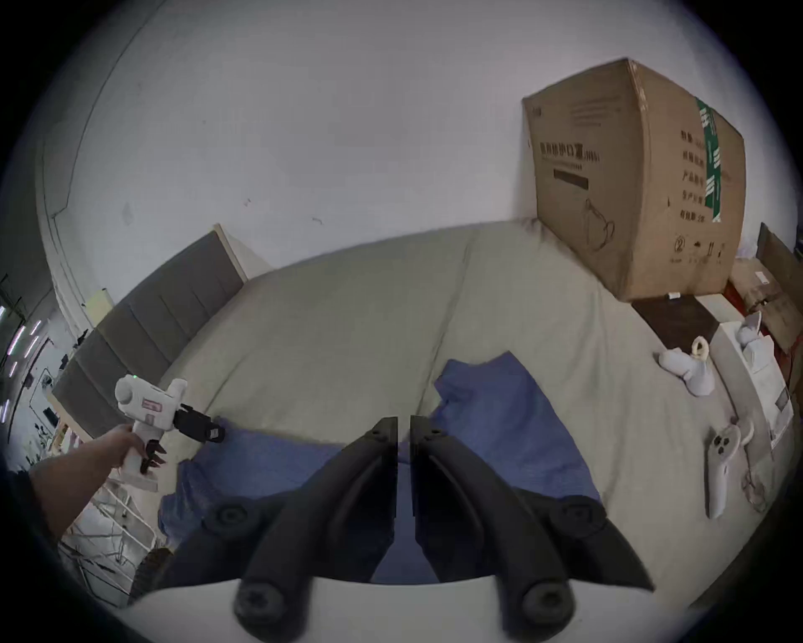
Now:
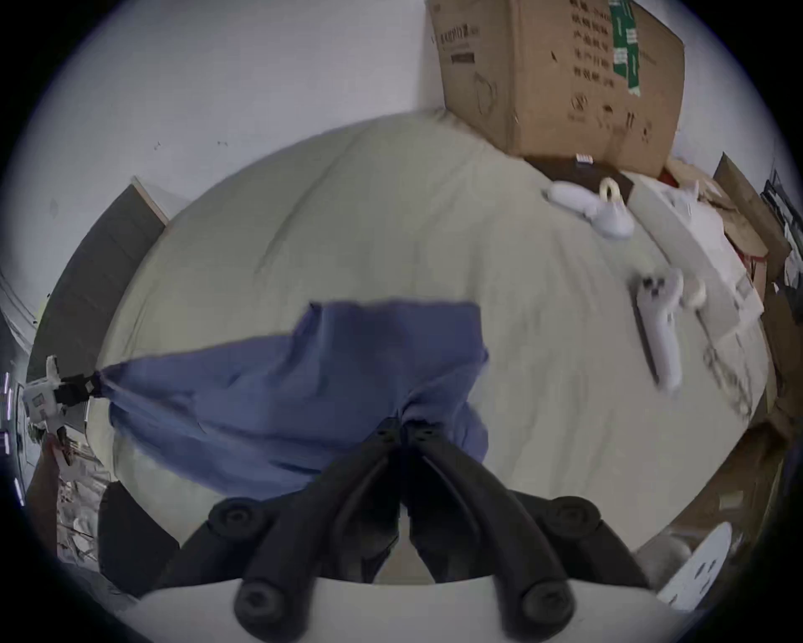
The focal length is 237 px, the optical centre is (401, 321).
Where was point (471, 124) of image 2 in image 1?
[574, 249]
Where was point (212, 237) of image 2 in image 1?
[324, 341]
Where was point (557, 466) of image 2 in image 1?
out of view
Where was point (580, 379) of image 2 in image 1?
[667, 520]
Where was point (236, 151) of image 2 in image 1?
[330, 231]
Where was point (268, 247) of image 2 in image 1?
[419, 393]
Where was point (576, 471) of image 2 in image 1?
out of view
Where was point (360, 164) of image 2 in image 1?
[491, 298]
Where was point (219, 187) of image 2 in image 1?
[311, 266]
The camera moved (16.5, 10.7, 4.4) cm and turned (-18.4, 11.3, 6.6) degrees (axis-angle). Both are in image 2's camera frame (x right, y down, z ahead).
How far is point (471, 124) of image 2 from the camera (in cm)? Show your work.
Match in image 1: (574, 249)
Lens distortion: too large to triangulate
Depth ≈ 48.4 cm
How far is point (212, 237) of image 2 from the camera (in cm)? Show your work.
Match in image 1: (324, 341)
Lens distortion: too large to triangulate
Depth ≈ 40.9 cm
